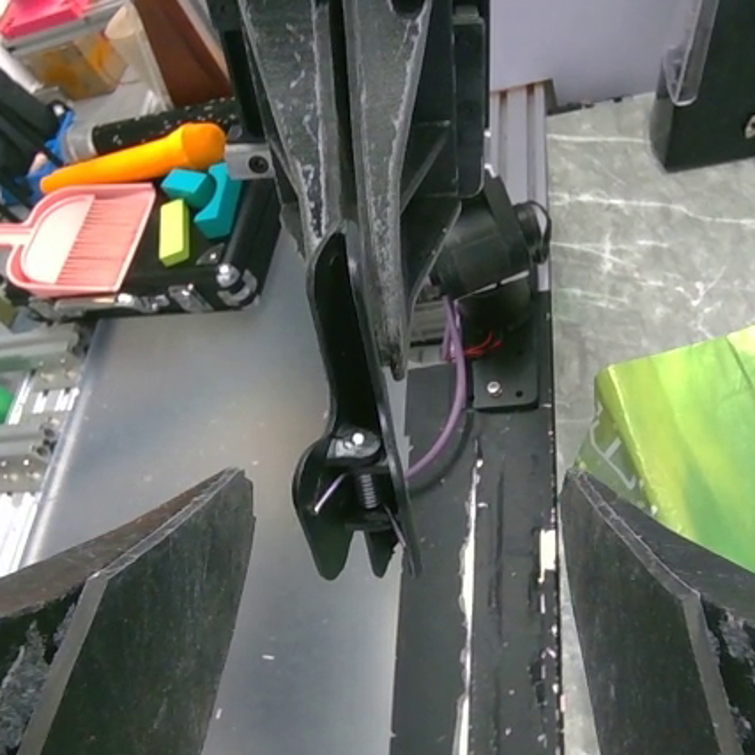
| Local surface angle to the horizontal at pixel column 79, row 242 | 13° |
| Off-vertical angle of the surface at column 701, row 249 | 90° |
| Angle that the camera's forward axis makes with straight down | 38° |
